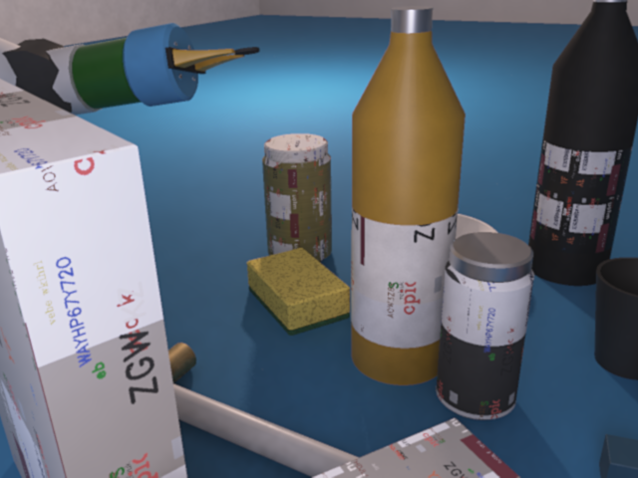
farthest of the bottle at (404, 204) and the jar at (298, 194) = jar
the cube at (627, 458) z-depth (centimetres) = 43.3
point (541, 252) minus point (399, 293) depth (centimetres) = 20.0
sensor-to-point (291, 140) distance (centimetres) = 73.4
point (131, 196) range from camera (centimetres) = 24.0
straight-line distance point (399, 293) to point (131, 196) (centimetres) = 31.3
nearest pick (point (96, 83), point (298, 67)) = point (96, 83)
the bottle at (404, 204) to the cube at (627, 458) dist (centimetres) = 23.3
